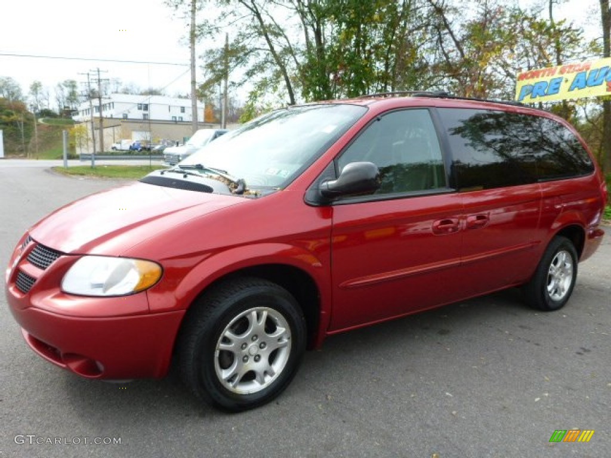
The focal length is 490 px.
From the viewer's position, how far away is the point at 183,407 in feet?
8.71

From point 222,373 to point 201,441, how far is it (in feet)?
1.12

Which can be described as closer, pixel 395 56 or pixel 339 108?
pixel 339 108

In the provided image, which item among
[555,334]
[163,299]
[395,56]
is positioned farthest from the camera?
[395,56]

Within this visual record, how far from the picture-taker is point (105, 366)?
90.6 inches

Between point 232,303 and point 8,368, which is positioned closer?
point 232,303

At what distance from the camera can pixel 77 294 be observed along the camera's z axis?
7.39 ft

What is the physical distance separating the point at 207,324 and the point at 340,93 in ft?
34.5

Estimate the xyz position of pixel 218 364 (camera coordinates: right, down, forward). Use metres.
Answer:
(-0.46, 0.71, 2.54)

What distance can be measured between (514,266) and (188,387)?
2773 millimetres

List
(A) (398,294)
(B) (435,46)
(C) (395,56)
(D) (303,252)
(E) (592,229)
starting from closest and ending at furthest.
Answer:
(D) (303,252) → (A) (398,294) → (E) (592,229) → (C) (395,56) → (B) (435,46)

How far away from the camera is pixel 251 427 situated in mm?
2506

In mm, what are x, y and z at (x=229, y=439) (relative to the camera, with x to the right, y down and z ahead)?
(-374, 1036, 2393)

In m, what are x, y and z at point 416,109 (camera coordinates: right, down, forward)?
(0.78, -0.84, 3.43)

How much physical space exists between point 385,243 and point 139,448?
175 cm

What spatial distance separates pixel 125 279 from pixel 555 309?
3861 mm

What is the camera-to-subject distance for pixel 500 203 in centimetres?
367

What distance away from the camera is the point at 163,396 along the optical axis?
274cm

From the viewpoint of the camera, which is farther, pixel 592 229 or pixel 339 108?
pixel 592 229

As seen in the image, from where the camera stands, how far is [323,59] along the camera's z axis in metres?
12.1

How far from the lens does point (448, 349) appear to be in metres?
3.52

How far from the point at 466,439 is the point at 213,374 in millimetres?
1323

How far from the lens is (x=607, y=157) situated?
12.3 m
